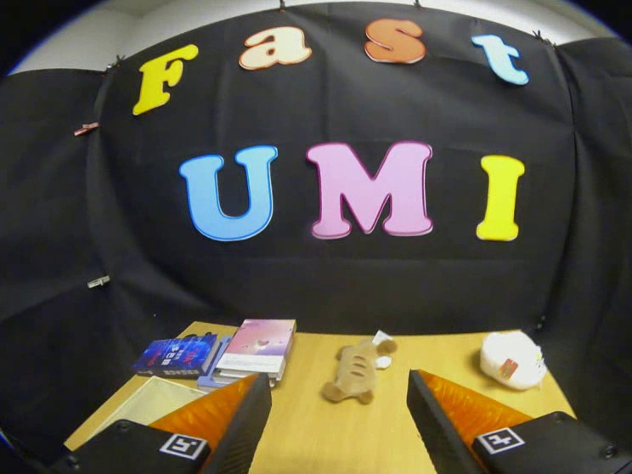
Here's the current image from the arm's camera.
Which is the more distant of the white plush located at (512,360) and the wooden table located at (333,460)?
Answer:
The white plush.
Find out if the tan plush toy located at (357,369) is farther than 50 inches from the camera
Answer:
No.
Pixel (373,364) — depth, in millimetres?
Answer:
Around 592 millimetres.
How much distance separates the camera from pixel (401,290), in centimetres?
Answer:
Around 82.9 centimetres.
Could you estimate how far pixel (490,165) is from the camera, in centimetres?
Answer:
Around 69.4 centimetres.
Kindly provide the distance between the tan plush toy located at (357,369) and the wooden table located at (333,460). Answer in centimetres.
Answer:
Around 25.5 centimetres.
